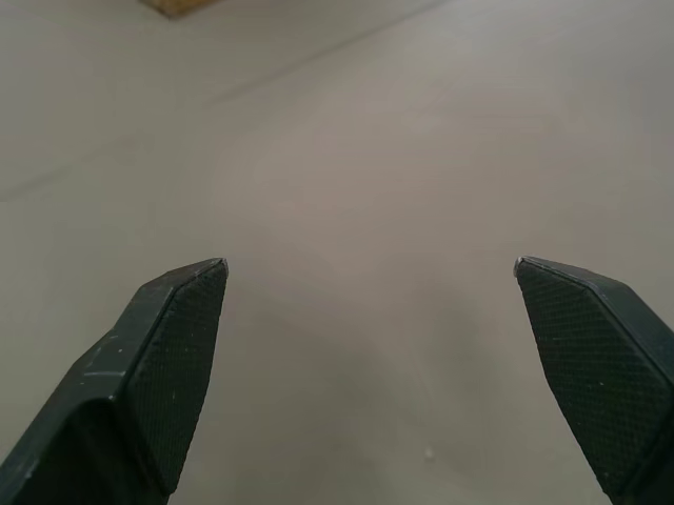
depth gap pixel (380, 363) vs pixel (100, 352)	4.9 cm
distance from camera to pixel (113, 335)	6.2 cm
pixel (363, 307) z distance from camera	11.8 cm
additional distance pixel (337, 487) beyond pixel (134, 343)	2.8 cm
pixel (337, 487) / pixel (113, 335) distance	5.8 cm
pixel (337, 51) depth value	19.3 cm
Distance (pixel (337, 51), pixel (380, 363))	15.0 cm
